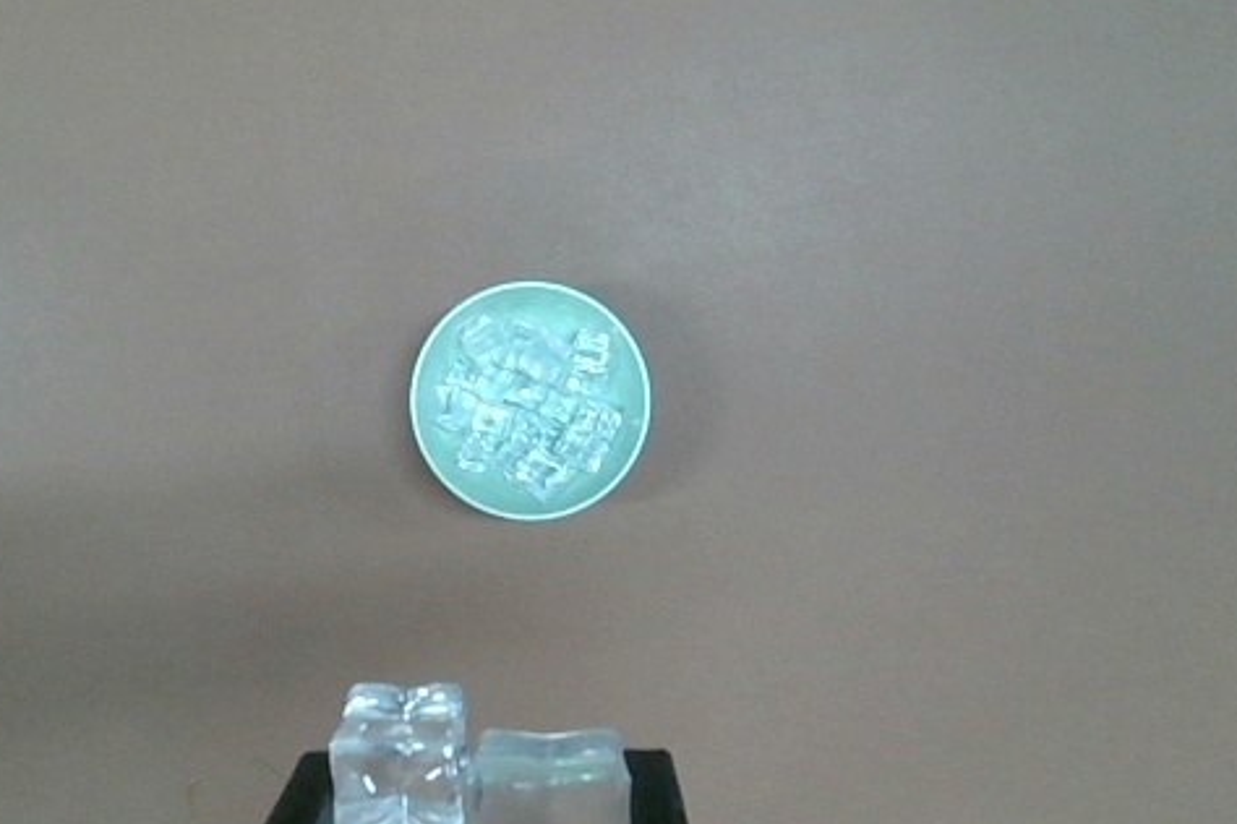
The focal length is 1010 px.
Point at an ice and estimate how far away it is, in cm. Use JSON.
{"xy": [397, 744], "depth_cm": 14.9}
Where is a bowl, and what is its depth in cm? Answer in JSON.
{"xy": [554, 306], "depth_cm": 56.9}
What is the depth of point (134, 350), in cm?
61.3
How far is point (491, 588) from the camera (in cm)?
62.7
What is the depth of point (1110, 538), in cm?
61.7
